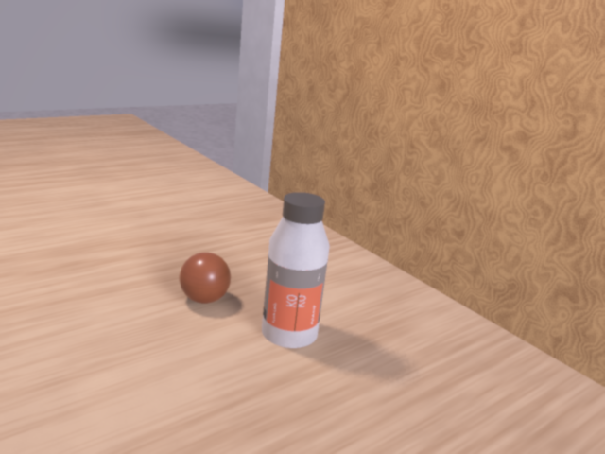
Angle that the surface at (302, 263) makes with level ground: 90 deg
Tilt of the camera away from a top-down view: 67 deg
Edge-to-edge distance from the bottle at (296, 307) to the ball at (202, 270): 4cm
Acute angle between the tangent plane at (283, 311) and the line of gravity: 0 deg
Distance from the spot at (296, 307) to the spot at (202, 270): 9cm
